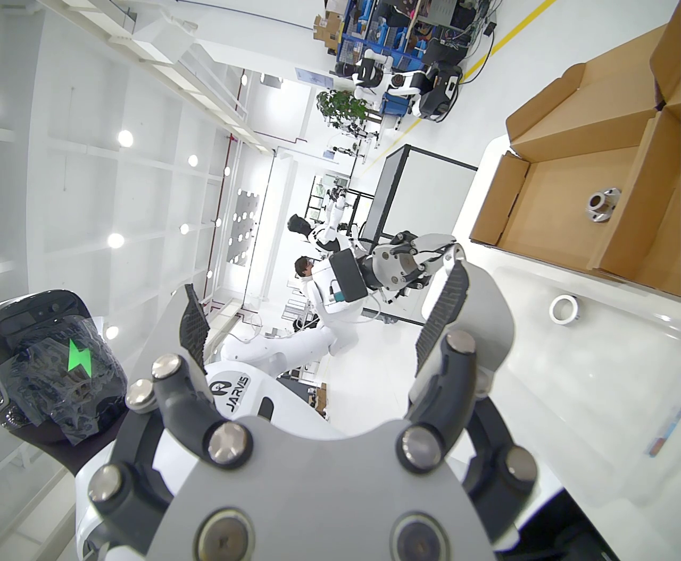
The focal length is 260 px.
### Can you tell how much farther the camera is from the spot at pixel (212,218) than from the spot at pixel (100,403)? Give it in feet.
18.3

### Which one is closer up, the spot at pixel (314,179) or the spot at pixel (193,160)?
spot at pixel (193,160)

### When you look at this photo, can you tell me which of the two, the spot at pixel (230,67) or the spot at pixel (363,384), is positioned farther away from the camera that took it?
spot at pixel (230,67)

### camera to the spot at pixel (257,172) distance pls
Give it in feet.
20.3

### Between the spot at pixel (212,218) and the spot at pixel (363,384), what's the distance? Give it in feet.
16.0

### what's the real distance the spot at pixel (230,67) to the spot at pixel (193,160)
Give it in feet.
6.4

